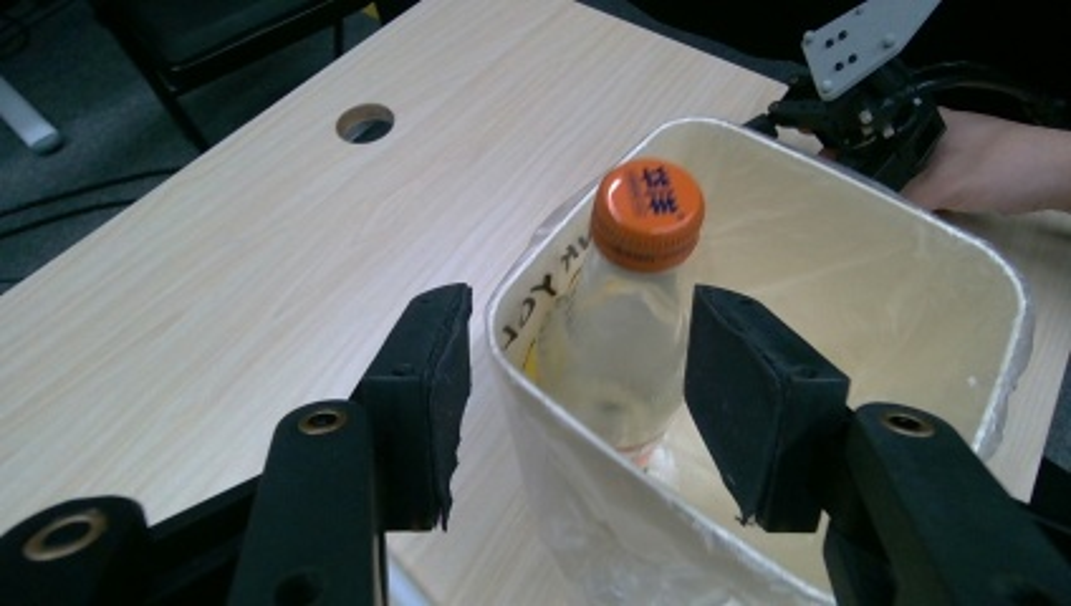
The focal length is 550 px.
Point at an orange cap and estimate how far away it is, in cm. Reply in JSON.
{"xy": [647, 208], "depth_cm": 13.4}
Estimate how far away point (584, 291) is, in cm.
16.7
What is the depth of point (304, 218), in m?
0.410
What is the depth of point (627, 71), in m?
0.490
